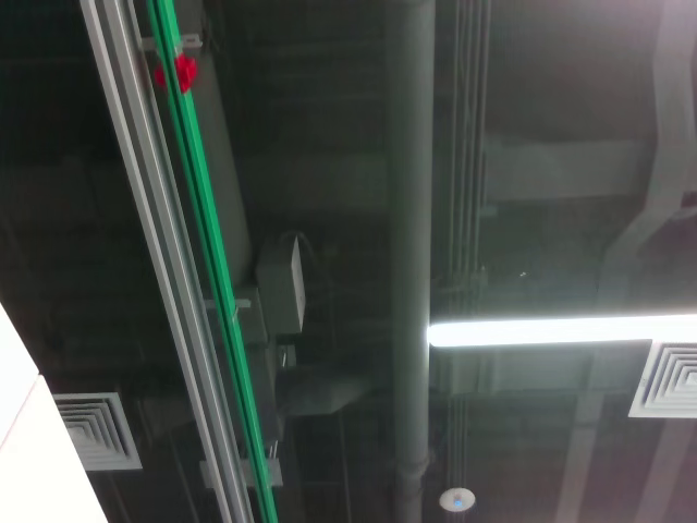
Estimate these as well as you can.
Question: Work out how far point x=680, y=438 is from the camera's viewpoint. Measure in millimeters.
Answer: 3374 mm

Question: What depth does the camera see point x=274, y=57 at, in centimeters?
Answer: 220.9 cm

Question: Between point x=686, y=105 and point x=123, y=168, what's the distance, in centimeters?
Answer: 197.1 cm

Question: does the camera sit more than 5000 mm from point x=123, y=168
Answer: no

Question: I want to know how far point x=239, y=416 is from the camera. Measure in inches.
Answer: 105.2 in

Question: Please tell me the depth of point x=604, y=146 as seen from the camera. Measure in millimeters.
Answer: 2402 mm

